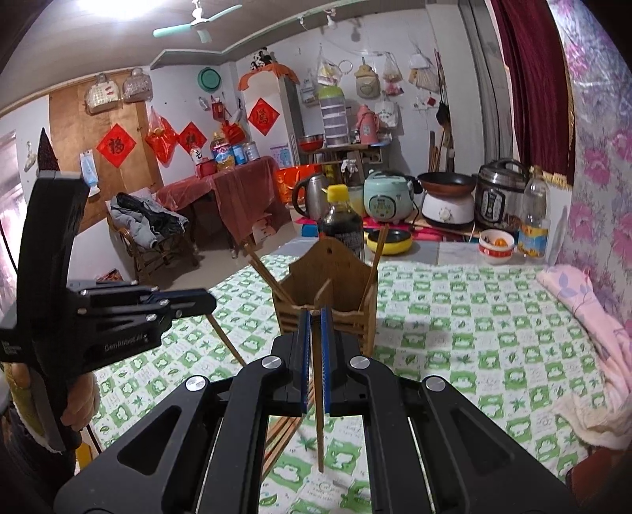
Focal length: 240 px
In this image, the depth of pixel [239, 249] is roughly 216 cm.
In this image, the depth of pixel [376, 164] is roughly 212 cm.
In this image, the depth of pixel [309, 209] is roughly 121 cm.
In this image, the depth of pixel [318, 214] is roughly 119 cm.
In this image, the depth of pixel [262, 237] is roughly 228 cm.
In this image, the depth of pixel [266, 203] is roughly 222 cm.
